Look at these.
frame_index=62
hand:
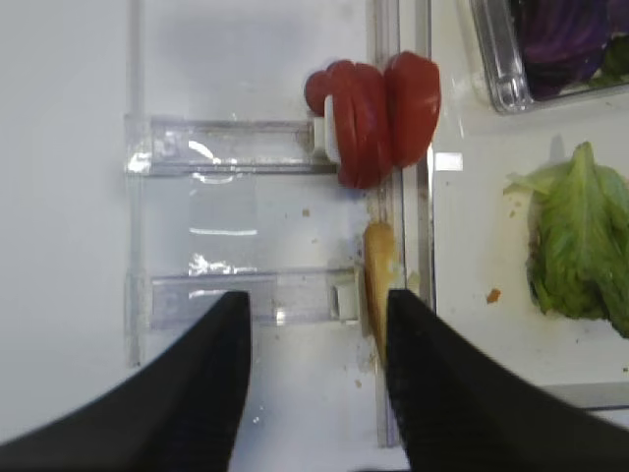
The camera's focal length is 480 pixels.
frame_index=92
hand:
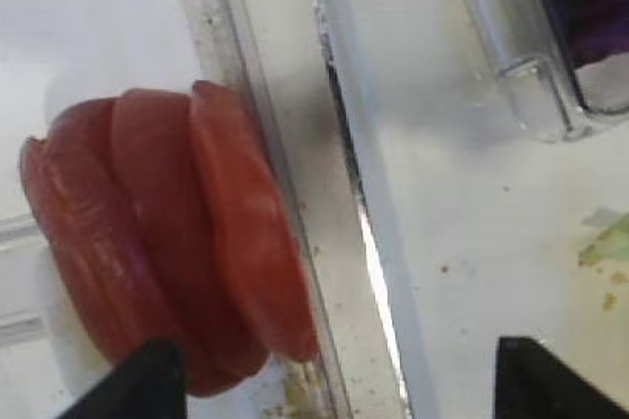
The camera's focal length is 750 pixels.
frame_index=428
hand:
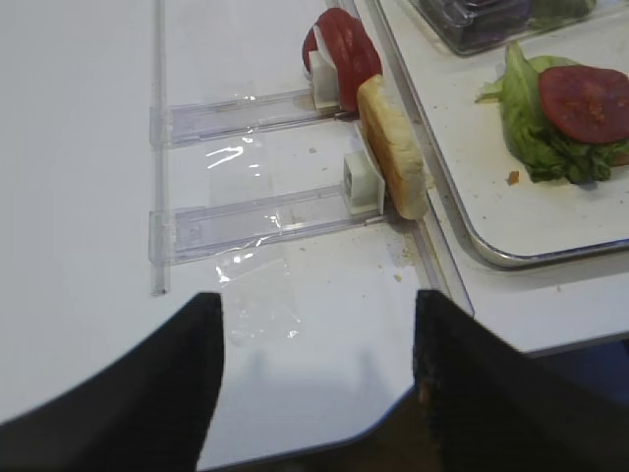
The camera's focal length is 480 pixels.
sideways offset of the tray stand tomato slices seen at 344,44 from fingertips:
0.022 meters right
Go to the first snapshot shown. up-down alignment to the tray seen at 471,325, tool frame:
0.126 meters down
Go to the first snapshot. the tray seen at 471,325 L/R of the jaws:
right
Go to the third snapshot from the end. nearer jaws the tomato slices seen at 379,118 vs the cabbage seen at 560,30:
the tomato slices
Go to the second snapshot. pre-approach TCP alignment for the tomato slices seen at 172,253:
0.036 meters left, then 0.003 meters up
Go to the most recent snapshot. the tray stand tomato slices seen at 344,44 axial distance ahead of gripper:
0.253 meters
